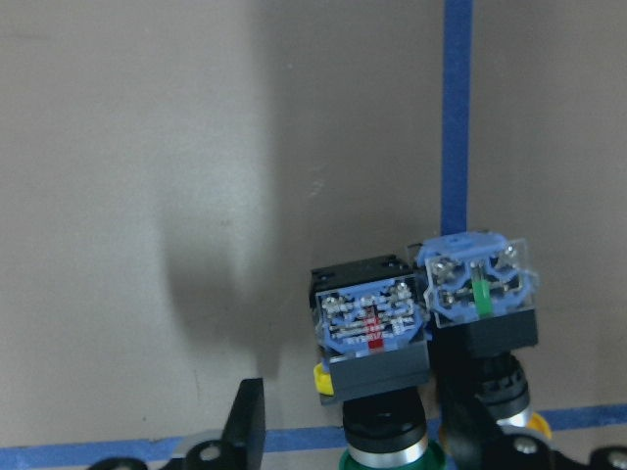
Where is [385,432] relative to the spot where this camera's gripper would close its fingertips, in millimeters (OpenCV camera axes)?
(10, 7, -11)

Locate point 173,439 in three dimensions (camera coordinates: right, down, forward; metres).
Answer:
(-0.056, 0.080, 0.180)

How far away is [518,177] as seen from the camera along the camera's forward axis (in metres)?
0.171

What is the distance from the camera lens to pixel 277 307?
0.173 m

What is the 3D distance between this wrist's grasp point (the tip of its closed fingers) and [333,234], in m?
0.059

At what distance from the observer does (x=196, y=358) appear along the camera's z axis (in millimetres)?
174

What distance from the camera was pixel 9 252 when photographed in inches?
6.37

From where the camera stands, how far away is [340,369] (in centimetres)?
14.7

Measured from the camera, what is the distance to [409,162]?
0.166 meters

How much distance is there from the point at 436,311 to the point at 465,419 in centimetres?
3.4

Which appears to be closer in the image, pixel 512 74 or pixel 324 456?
pixel 512 74

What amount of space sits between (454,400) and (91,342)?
0.130 metres

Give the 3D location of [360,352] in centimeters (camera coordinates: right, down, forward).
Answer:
(1.4, 3.7, 14.6)

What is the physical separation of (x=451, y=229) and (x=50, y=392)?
0.164m

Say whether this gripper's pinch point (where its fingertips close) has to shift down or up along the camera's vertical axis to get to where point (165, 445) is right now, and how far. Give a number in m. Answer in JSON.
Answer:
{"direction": "down", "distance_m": 0.025}

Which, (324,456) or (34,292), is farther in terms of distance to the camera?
(324,456)

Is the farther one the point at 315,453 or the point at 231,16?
the point at 315,453

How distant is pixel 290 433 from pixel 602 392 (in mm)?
131

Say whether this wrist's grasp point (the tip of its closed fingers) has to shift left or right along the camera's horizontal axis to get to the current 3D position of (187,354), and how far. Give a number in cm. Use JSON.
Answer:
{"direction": "left", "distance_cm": 6.2}

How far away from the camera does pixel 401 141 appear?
16.5 centimetres

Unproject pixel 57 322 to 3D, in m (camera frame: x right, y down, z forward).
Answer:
(-0.096, 0.032, 0.168)

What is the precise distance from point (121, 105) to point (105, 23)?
0.086 ft

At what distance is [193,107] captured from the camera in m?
0.157

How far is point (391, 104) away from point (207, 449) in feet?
0.406

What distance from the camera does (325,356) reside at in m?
0.151
